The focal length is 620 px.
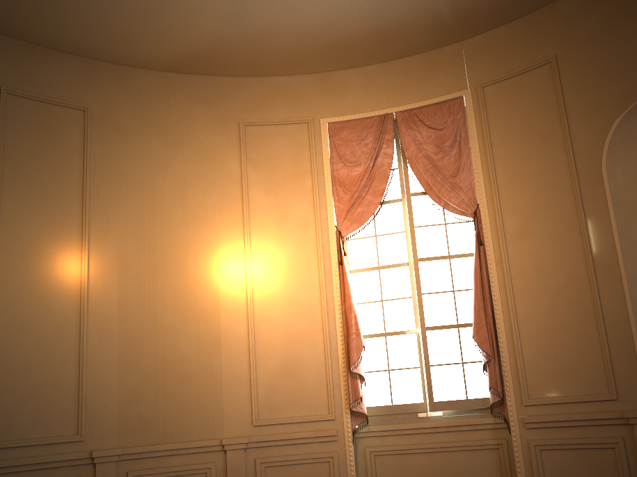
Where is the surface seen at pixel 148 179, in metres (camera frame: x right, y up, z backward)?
(-1.51, 0.52, -5.56)

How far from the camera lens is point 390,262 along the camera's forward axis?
5715 mm

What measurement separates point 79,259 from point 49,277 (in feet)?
0.91

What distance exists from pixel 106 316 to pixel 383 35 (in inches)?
134

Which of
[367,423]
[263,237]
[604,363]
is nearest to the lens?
[604,363]

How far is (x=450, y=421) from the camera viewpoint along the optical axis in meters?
5.18

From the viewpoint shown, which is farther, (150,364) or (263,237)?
(263,237)

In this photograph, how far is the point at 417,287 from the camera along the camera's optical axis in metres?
5.45

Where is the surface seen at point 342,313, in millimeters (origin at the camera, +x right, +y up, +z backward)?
(211, -671, -5463)

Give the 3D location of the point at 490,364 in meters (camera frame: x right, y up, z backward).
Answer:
(1.39, -1.02, -4.94)

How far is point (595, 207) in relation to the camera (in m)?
4.74

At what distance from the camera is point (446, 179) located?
5.52 m

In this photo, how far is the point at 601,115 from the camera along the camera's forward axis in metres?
4.81

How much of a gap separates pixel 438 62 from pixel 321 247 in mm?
2049

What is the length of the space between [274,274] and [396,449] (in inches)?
73.5

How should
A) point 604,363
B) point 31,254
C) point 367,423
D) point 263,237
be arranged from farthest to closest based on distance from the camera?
point 263,237 > point 367,423 > point 31,254 > point 604,363

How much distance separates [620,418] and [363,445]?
2130 millimetres

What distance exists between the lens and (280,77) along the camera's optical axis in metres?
6.10

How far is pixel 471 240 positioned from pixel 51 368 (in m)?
3.64

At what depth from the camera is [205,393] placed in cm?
519

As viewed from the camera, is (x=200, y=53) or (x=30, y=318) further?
(x=200, y=53)

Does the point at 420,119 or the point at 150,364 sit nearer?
the point at 150,364

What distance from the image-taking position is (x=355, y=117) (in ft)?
19.4
